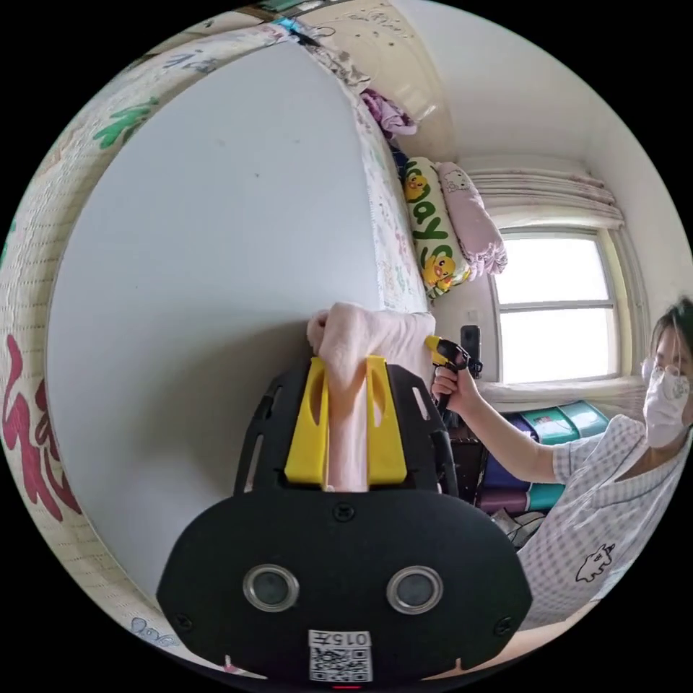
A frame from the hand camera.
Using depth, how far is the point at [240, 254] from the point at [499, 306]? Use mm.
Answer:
About 1908 millimetres apart.
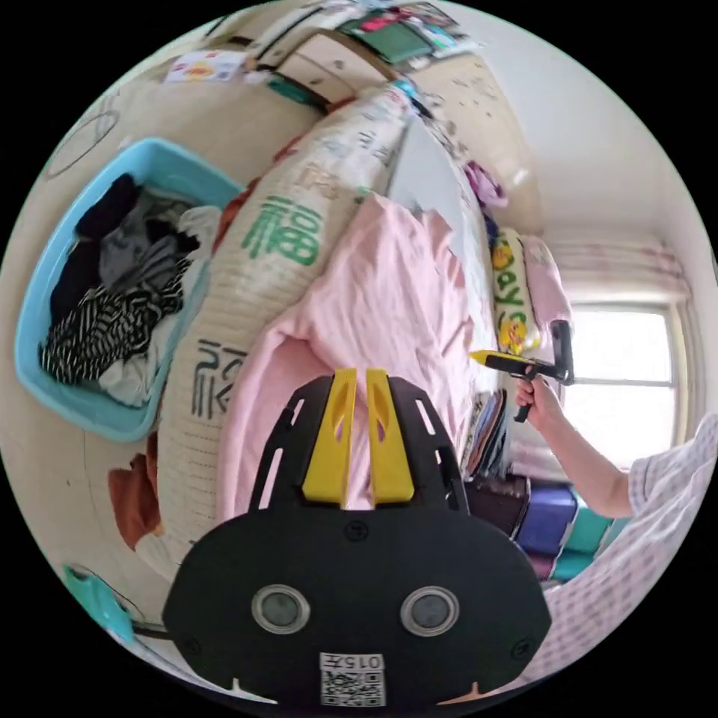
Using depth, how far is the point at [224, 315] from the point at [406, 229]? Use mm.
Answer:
About 377 millimetres apart.
